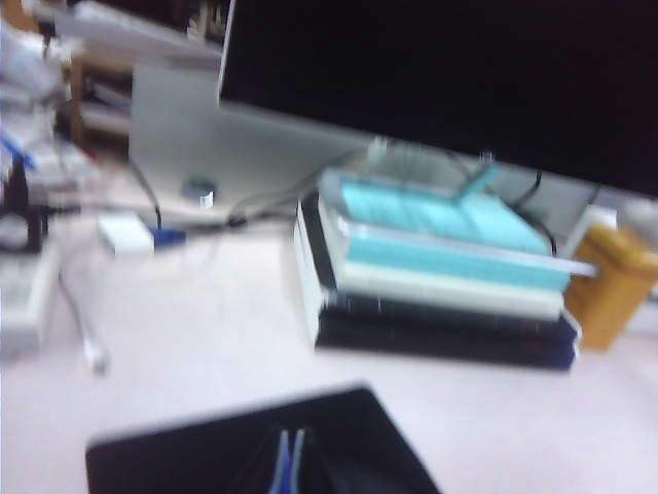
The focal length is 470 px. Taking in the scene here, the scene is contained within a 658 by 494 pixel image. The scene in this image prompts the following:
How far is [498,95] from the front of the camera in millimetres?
442

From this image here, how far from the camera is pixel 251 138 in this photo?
59.3 cm

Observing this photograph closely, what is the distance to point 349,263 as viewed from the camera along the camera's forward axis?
442 mm

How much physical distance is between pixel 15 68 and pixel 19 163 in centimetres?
34.5

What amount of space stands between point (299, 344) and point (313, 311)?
33 mm

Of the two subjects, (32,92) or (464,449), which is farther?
(32,92)

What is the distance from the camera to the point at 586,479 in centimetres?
38.9

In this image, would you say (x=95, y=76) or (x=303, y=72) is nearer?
(x=303, y=72)

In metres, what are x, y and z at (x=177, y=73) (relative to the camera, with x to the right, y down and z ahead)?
(-0.186, -0.202, 0.543)

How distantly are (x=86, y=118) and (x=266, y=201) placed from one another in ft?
0.827

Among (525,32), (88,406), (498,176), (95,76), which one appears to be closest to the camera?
(88,406)

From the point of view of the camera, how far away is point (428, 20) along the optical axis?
1.302ft

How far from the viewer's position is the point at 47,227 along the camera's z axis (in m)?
0.407

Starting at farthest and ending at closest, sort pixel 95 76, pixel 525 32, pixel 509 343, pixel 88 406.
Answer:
pixel 95 76, pixel 509 343, pixel 525 32, pixel 88 406

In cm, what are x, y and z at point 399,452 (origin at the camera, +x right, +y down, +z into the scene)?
(4.7, 15.6, 35.8)

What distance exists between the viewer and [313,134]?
59.9cm

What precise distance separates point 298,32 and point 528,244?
0.338m

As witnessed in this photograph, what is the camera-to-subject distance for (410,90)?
1.397 feet

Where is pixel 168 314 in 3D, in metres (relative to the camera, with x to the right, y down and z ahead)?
(-0.153, 0.059, 0.421)

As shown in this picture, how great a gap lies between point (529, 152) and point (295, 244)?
28.3cm

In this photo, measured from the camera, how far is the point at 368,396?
1.308 feet

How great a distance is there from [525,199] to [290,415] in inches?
20.02
